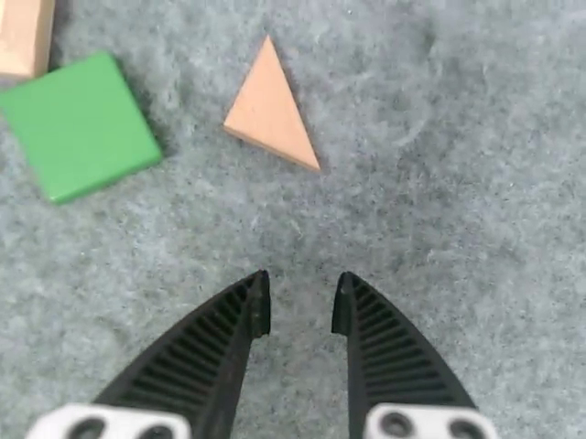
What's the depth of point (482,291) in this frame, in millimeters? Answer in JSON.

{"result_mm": 160}

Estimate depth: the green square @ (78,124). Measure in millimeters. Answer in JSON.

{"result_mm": 123}

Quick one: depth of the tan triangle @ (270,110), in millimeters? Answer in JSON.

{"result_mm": 137}

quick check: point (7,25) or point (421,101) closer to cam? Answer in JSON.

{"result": "point (7,25)"}

